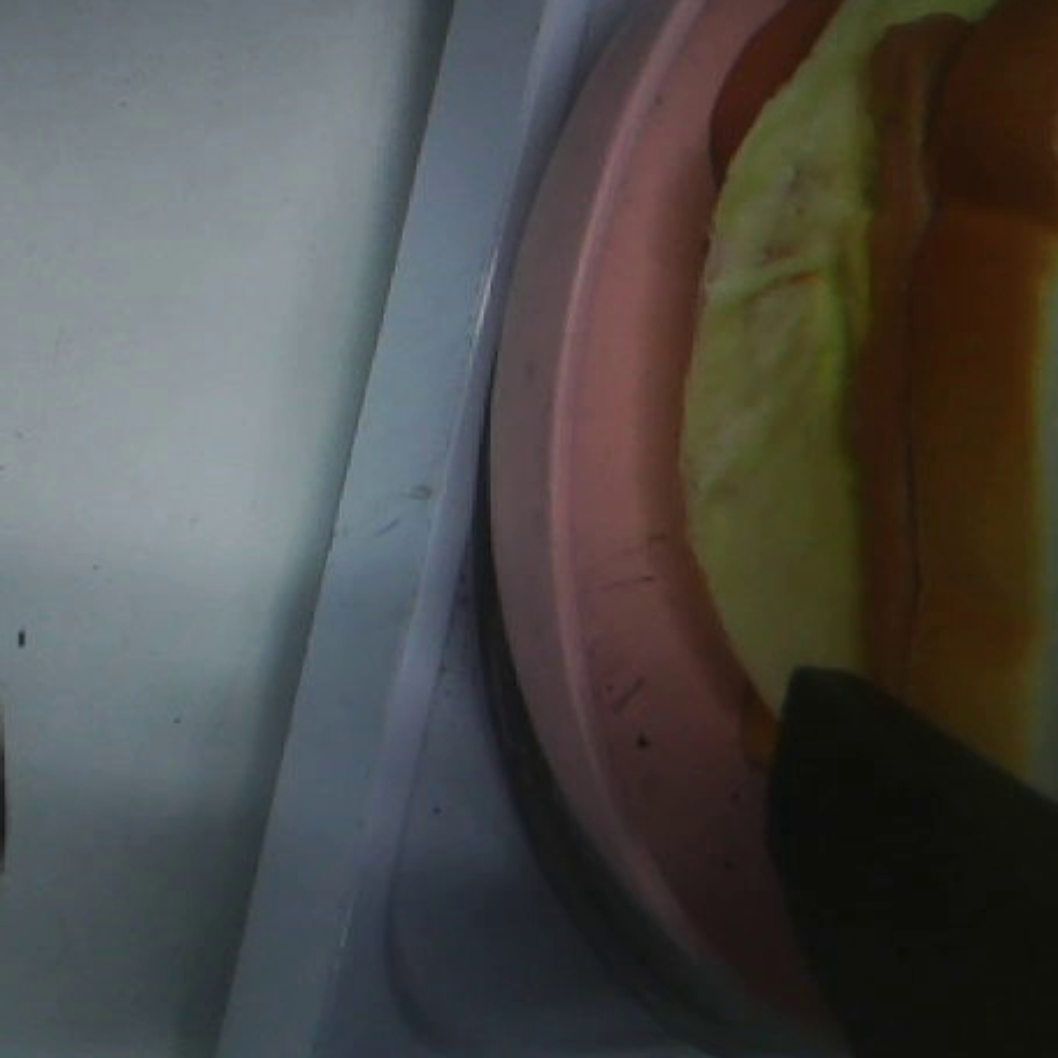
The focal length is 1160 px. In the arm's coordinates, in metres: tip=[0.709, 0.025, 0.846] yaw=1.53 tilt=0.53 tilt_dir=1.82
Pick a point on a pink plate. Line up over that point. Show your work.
Pink plate: at (631, 675)
Going straight down, the gripper lands at: (106, 525)
Gap right in the image ≈ 0.070 m
Gap up in the image ≈ -0.020 m
Image right, in the arm's axes = (cos(yaw), sin(yaw)) = (cos(1.53), sin(1.53)) = (0.041, 0.999)
Image up, in the arm's axes = (-sin(yaw), cos(yaw)) = (-0.999, 0.041)
Move = gap right · image right + gap up · image up = 0.070 · (0.041, 0.999) + (-0.020) · (-0.999, 0.041) = (0.023, 0.069) m
New position = tip + move = (0.709, 0.025) + (0.023, 0.069) = (0.732, 0.094) m
Length of the move = √(0.023² + 0.069²) = 0.073 m
Lined up to begin with (within 0.02 m)? 0.073 ≥ 0.02, so no
